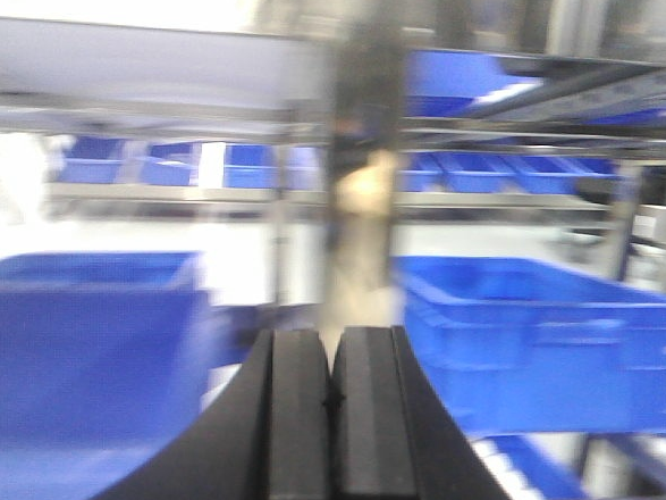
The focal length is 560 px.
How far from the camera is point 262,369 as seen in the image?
0.098 meters

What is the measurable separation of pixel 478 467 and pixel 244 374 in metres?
0.041

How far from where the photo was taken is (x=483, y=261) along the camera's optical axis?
1.019 meters

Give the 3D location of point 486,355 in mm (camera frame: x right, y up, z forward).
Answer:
(171, -117, 631)

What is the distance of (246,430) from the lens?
0.264 ft

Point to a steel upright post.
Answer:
[367,157]

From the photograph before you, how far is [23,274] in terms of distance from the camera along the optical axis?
875mm

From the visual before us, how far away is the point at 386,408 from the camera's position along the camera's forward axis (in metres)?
0.086

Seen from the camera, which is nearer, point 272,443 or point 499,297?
point 272,443

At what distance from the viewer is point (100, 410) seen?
0.638 m

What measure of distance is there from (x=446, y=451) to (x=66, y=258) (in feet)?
3.160

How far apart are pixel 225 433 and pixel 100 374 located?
0.655 m

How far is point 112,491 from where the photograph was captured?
0.215 ft

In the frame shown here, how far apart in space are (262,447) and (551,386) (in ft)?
2.094

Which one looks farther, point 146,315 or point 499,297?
point 499,297

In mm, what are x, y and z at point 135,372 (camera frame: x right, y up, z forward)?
(-230, -142, 662)

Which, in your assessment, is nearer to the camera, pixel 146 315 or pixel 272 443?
pixel 272 443

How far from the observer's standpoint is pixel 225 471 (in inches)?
2.79
